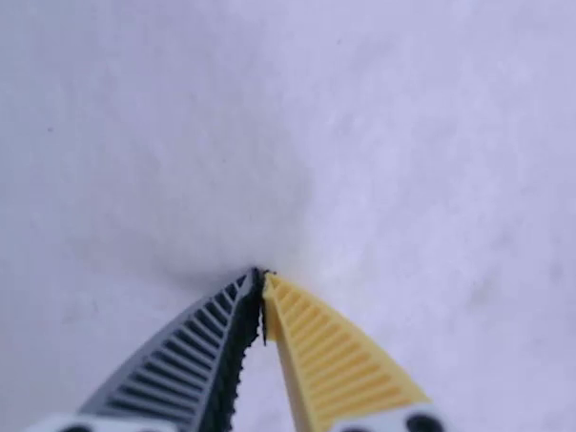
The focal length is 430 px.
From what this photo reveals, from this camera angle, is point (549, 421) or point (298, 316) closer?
point (298, 316)

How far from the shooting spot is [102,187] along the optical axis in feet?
0.38

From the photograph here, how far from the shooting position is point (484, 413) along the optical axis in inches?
5.32

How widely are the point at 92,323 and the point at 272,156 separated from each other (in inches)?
2.80

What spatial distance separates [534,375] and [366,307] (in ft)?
0.19

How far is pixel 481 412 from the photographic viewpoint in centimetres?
13.5

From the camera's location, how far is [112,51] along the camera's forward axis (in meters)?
0.11

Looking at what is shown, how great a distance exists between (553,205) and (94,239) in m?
0.13

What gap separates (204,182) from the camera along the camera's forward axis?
117 mm

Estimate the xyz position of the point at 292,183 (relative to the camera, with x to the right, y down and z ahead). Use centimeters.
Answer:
(0.1, -0.9, 11.8)

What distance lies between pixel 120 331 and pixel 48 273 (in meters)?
0.03

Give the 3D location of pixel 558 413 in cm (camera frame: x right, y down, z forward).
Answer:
(8.6, 6.3, 13.6)

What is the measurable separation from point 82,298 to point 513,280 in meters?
0.12

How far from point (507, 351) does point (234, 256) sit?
0.09m

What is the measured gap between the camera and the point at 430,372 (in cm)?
13.1

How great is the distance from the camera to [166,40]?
10.9 centimetres

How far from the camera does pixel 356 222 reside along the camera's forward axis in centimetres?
12.1

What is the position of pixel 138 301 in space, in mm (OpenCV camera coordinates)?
(-43, 25, 124)

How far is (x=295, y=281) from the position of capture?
0.406 ft
